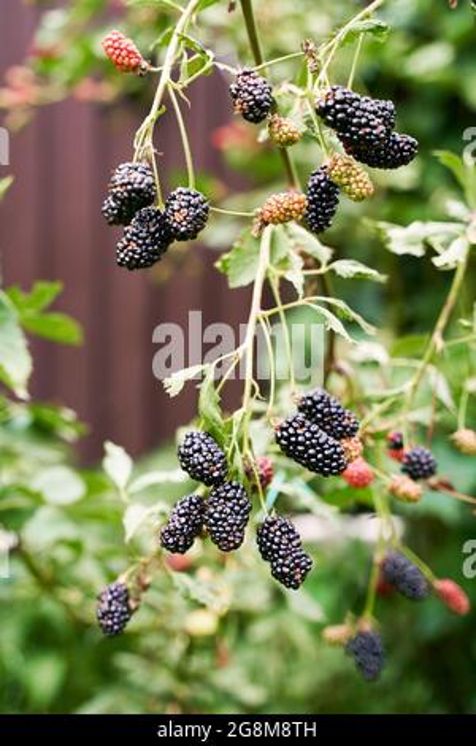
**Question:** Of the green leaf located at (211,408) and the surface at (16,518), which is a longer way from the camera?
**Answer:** surface at (16,518)

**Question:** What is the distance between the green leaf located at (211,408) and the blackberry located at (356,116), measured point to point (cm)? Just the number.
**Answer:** 14.7

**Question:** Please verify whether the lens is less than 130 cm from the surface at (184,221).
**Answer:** Yes

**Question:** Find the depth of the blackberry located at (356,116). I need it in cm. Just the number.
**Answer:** 68.9

